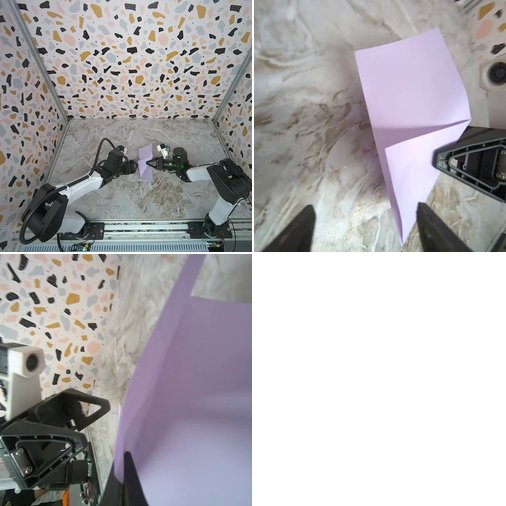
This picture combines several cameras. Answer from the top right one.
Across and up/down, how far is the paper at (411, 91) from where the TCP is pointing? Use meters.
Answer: right: 0.047 metres and up: 0.058 metres
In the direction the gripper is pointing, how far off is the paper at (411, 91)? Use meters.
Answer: 0.080 metres
